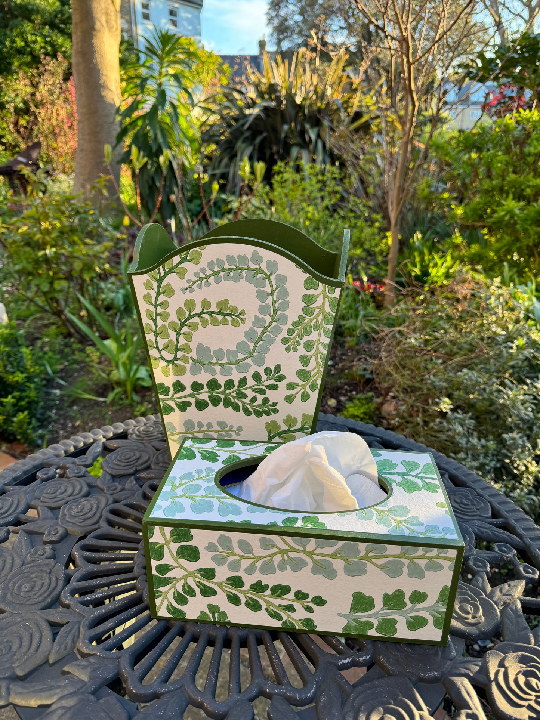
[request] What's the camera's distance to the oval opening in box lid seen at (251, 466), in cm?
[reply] About 58.3 centimetres.
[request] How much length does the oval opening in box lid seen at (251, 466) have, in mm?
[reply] Probably 166 millimetres.
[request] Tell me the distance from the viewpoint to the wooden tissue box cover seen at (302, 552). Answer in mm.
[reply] I'd estimate 452 millimetres.
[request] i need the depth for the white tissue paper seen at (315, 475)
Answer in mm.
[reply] Roughly 510 millimetres from the viewpoint.
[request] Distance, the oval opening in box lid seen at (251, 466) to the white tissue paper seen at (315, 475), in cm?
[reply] Roughly 9.3 centimetres in a straight line.
